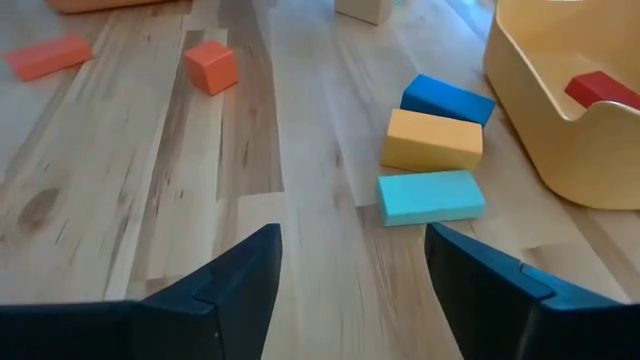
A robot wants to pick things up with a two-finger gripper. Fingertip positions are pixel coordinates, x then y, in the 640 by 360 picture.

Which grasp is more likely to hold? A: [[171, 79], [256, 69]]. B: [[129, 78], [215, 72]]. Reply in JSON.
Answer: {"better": "A", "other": "finger_hits_object"}

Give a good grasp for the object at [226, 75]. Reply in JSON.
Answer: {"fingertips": [[172, 79], [255, 78]]}

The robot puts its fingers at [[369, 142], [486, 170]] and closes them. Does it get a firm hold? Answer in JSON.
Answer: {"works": true}

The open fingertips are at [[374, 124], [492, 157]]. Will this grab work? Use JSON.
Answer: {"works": true}

